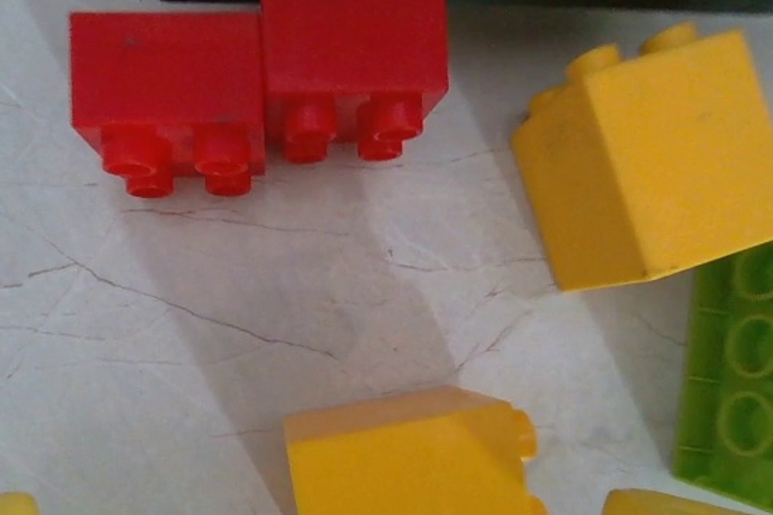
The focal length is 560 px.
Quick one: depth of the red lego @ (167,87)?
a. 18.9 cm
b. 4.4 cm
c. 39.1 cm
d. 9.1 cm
d
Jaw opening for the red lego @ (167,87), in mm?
31 mm
